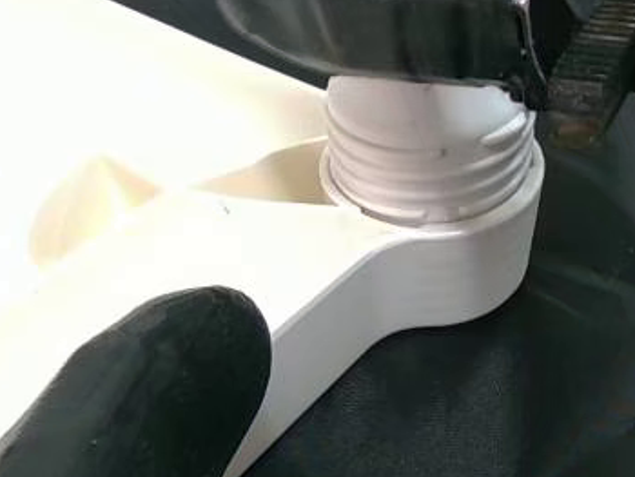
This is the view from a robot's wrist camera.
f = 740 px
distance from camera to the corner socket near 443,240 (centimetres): 15.1
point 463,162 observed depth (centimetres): 14.3
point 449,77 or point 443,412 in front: point 449,77
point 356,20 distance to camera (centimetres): 9.8
